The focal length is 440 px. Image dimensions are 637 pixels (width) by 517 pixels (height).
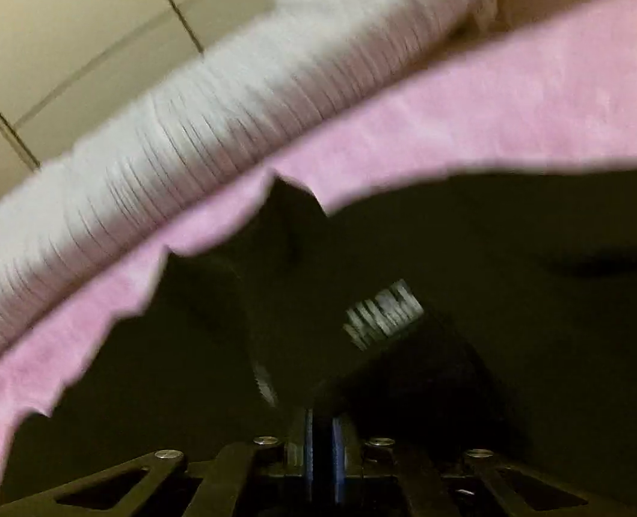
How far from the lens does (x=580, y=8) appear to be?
546 mm

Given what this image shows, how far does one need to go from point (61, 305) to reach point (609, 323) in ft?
2.146

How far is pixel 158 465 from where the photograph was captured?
0.077 metres

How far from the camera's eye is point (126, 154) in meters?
0.560

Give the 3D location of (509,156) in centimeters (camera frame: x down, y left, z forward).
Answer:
(-9.6, -17.3, 36.6)

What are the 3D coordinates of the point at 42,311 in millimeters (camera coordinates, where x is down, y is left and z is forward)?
(71, 421, 574)

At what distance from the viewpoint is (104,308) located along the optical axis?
49.3 centimetres

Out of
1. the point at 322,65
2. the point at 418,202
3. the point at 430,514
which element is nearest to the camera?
the point at 430,514

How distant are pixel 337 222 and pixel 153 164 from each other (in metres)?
0.302

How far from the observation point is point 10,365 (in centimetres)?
52.0

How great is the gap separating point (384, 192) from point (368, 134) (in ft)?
0.473

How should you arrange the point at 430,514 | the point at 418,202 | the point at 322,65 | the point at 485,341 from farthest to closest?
1. the point at 322,65
2. the point at 418,202
3. the point at 485,341
4. the point at 430,514

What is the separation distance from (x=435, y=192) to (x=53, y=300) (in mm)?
553

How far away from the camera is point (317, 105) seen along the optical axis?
20.96 inches

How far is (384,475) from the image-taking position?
80mm

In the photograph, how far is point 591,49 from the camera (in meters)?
0.450

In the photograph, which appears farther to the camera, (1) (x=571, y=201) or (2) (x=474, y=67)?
(2) (x=474, y=67)

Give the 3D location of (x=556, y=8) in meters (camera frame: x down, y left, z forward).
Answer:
(-0.423, -0.389, 0.563)

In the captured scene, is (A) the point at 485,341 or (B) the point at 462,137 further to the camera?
(B) the point at 462,137

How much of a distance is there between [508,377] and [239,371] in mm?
186

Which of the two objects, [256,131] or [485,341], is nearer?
[485,341]

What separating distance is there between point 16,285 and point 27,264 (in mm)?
40

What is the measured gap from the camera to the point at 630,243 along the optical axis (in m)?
0.236
